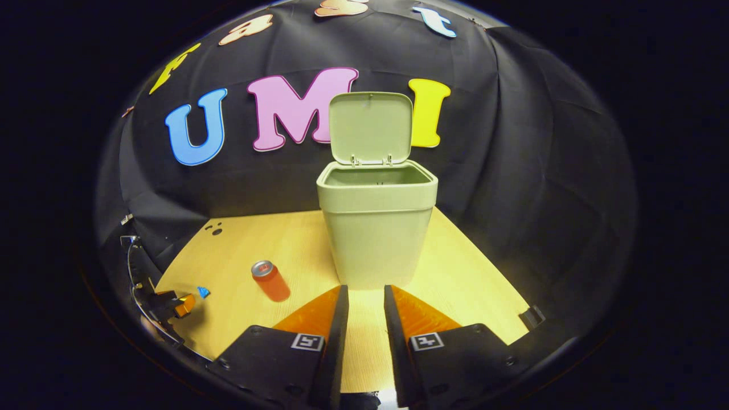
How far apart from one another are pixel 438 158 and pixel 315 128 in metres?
0.469

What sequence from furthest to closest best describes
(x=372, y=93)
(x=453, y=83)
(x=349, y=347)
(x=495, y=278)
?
(x=453, y=83), (x=495, y=278), (x=372, y=93), (x=349, y=347)

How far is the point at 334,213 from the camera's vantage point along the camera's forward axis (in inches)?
11.29

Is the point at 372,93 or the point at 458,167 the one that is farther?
the point at 458,167

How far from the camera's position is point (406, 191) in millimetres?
266

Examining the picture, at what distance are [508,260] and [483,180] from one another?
1.558 ft

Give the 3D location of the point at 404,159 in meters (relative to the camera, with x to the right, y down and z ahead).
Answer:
(0.100, -0.146, 0.432)

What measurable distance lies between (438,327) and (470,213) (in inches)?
35.70

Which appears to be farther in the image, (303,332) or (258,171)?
(258,171)

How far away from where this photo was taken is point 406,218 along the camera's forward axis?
0.965ft

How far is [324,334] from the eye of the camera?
7.6 cm

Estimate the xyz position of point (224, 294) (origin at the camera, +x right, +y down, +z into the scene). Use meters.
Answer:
(-0.400, 0.270, 0.352)

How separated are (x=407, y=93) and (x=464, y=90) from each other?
0.247 m

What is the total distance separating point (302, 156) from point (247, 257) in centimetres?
43.0

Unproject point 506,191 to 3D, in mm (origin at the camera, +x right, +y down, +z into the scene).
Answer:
(632, -102, 636)

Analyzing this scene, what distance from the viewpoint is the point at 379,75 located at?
0.422m

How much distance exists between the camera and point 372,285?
1.279 feet

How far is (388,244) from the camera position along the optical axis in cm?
32.2

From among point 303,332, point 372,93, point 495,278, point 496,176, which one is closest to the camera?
point 303,332

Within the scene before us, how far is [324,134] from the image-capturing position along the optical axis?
0.531m

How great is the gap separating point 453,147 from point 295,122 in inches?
23.14

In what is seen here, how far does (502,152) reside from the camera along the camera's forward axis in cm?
59.3
